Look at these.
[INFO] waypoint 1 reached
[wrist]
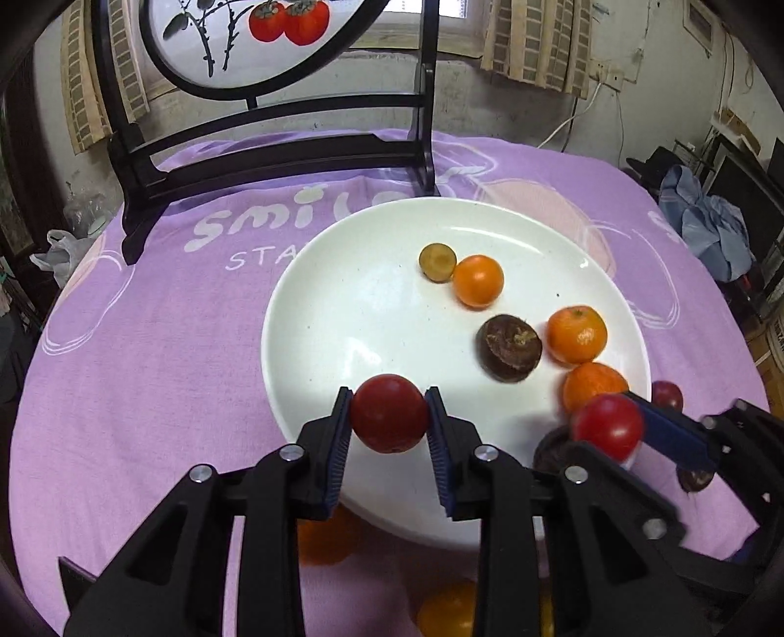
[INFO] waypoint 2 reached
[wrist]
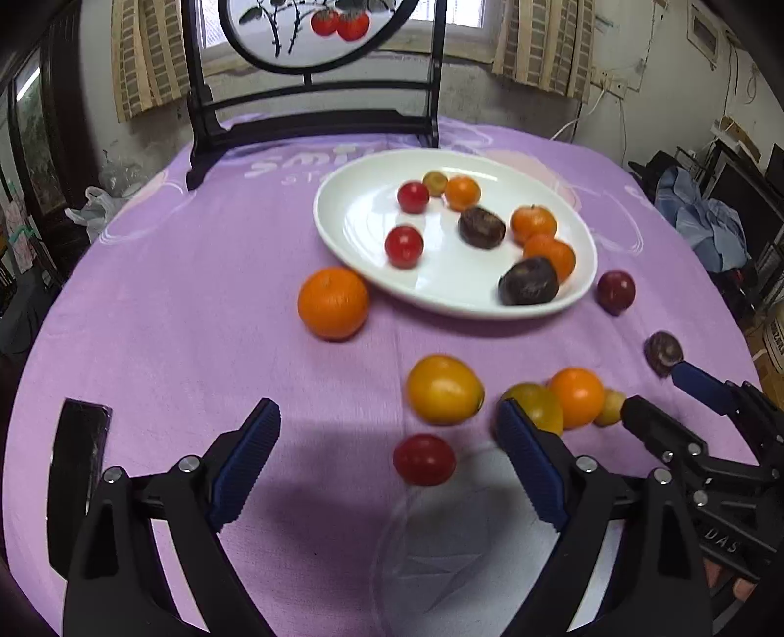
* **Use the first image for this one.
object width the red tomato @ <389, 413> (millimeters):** 28
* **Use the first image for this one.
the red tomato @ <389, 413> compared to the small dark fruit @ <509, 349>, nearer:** red tomato
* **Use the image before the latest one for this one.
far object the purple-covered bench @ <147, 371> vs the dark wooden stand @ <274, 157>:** dark wooden stand
